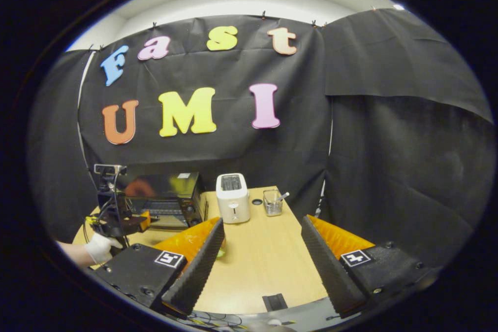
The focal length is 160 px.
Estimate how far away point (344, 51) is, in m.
0.588
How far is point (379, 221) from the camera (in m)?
0.554
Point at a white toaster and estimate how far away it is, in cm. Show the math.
Position in the image: (232, 193)
Opposite edges: (217, 199), (248, 197)
Span in the image = √((248 − 217)² + (199 − 197)²) = 31 px
Actual span ≈ 11.7 cm
Distance from the camera = focal length × actual span / span in the image = 160 × 11.7 / 31 = 60.4 cm
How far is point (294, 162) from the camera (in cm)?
97.6
